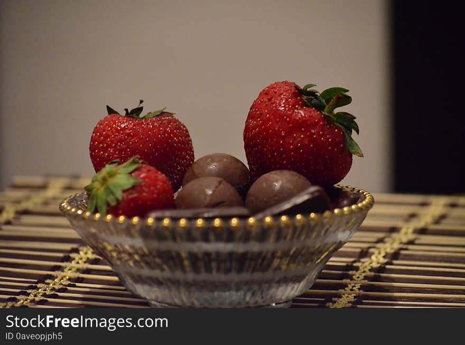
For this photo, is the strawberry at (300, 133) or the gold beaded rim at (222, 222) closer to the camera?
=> the gold beaded rim
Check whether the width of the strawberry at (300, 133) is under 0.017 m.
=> no
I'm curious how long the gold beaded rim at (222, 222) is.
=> 0.108 m
